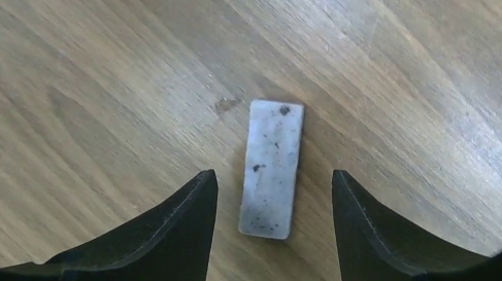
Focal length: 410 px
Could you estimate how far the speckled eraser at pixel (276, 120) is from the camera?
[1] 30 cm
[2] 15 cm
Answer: [2] 15 cm
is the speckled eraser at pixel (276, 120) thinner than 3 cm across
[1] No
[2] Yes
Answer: [2] Yes
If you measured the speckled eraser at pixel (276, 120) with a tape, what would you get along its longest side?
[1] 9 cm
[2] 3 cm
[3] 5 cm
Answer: [3] 5 cm
